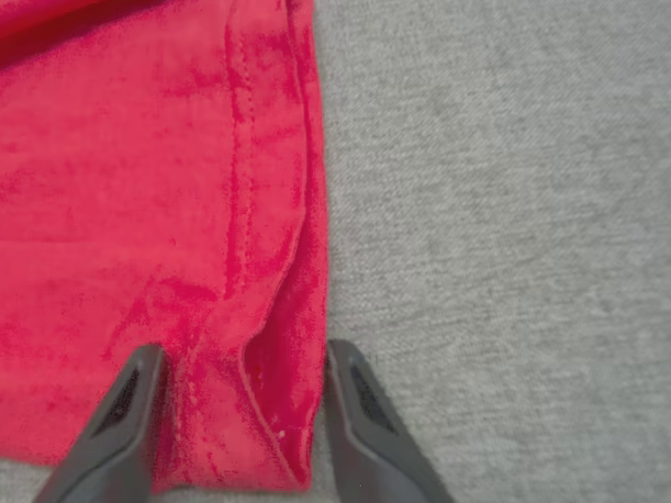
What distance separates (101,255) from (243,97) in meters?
0.05

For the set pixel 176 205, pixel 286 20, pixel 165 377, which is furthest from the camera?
pixel 286 20

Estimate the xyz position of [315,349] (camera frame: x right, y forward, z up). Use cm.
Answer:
(-0.4, 10.3, -1.9)

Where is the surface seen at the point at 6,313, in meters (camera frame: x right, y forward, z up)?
(-0.071, 0.107, -0.014)

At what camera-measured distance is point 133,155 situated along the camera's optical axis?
0.421 ft

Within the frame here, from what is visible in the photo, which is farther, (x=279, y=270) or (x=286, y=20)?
(x=286, y=20)

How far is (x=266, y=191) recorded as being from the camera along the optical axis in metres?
0.12

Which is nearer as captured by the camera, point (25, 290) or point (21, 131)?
point (25, 290)

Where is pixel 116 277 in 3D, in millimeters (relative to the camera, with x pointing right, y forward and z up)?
(-47, 110, -6)

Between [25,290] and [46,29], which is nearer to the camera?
[25,290]

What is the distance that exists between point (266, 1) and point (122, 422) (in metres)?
0.12

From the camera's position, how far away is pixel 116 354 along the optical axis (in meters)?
0.10

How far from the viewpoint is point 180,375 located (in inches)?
4.03

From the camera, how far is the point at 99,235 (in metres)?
0.12

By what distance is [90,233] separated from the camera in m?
0.12

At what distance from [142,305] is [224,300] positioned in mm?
18

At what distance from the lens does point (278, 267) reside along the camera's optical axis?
0.367 feet

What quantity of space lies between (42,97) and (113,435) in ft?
0.34

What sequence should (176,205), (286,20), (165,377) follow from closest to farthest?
(165,377) < (176,205) < (286,20)

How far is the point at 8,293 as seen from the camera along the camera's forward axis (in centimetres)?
10.8

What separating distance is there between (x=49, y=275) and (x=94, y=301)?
1.3 cm

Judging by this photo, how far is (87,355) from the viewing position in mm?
103

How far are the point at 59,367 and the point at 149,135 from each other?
0.06 meters
